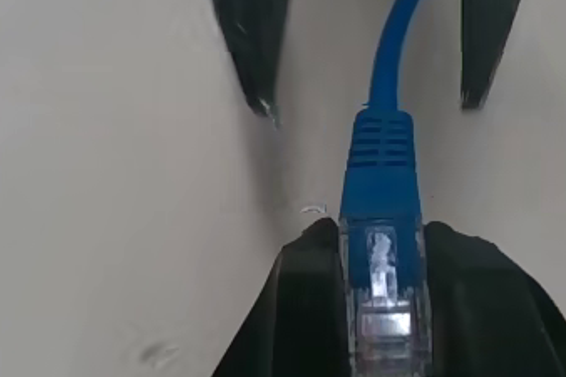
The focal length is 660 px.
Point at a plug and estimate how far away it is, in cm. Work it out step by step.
Pixel: (384, 260)
Edge pixels: (341, 246), (423, 239)
Span in the image = sqrt((423 - 341)^2 + (246 - 239)^2) = 82 px
Real span: about 1.1 cm
Distance = focal length * real span / span in the image = 660 * 1.1 / 82 = 8.9 cm
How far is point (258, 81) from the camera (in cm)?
11.0
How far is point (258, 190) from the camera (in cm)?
17.1
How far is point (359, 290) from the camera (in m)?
0.087
